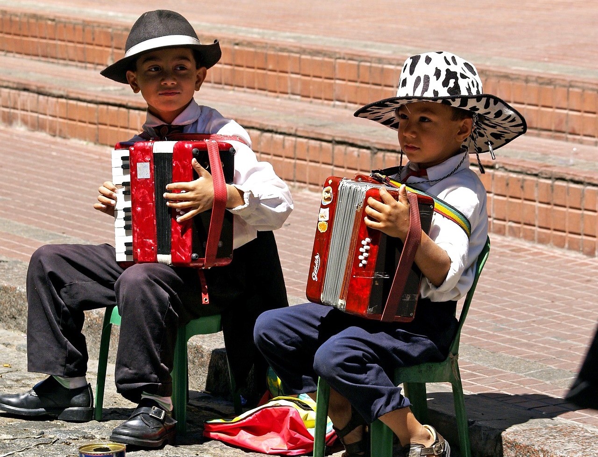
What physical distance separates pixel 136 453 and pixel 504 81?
28.5 feet

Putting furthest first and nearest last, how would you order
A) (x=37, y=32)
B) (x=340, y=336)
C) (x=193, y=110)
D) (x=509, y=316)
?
1. (x=37, y=32)
2. (x=509, y=316)
3. (x=193, y=110)
4. (x=340, y=336)

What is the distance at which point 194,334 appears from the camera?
7.43 metres

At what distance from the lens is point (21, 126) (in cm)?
1892

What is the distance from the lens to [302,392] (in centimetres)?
705

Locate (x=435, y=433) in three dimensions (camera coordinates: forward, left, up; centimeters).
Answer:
(665, -44, -66)

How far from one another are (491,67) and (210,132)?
817cm

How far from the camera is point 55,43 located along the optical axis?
21219 millimetres

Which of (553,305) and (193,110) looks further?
(553,305)

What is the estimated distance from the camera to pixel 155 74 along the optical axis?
25.1ft

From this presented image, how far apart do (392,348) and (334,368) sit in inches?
8.7

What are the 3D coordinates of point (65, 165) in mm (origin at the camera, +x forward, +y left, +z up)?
(16422, 1872, 503)

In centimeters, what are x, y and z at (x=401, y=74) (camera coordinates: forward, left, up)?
(711, -36, 53)

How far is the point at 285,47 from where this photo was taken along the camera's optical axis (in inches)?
700

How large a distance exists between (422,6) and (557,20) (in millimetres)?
2774

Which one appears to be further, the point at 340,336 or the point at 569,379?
the point at 569,379

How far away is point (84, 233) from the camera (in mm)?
12320

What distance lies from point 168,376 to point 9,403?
859 millimetres

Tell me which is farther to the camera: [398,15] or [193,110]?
[398,15]

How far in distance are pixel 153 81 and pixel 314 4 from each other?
55.4ft

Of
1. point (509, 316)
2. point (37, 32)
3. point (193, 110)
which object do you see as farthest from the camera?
point (37, 32)

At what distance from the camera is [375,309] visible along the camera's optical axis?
20.8 ft

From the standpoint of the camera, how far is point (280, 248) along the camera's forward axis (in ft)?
40.2
